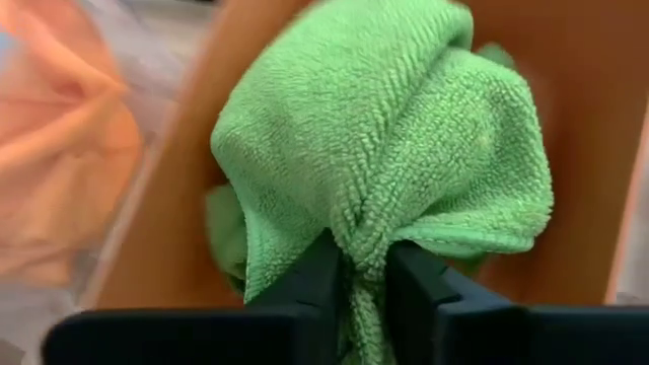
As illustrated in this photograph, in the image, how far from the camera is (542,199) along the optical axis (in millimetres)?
98

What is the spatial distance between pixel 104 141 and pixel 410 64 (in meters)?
0.24

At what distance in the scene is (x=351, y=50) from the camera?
101 mm

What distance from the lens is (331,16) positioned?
112 mm

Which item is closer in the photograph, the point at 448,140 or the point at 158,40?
the point at 448,140

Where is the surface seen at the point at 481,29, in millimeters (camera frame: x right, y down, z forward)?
(87, -89, 190)

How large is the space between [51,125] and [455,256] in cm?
24.3

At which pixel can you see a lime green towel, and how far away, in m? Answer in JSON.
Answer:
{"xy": [385, 152], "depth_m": 0.089}

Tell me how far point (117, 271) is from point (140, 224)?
0.02 meters

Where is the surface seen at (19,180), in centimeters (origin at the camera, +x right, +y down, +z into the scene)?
(-18.8, -0.1, 19.6)

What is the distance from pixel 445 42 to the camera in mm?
101

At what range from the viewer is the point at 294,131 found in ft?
0.32

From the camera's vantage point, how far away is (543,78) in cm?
17.2

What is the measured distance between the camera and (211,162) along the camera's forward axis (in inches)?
5.91

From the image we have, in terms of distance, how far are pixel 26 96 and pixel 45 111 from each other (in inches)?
0.64

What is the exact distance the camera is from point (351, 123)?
0.09 m

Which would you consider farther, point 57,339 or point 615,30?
point 615,30
